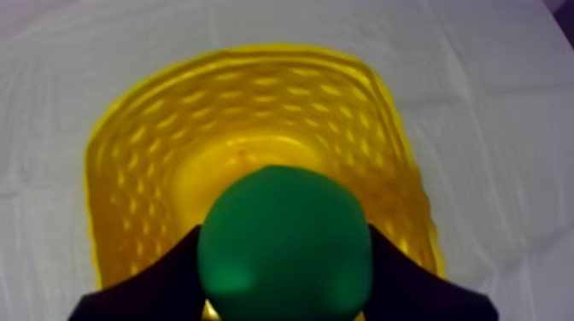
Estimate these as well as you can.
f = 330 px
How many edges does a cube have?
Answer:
Twelve edges
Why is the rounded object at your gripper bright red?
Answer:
It isn't red; the rounded object at my gripper is green.
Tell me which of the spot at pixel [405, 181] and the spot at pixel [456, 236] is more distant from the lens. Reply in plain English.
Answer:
The spot at pixel [456, 236], I'd say.
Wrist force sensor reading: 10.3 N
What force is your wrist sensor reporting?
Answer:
My wrist sensor is reporting 10.3 N.
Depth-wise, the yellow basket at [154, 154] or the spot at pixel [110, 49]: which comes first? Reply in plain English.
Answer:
The yellow basket at [154, 154] is nearer.
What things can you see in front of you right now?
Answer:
I can see a basket, a rounded green object between dark gripper fingers, and a pale cloth-like surface underneath.
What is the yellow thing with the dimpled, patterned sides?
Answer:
It is a plastic-looking basket.
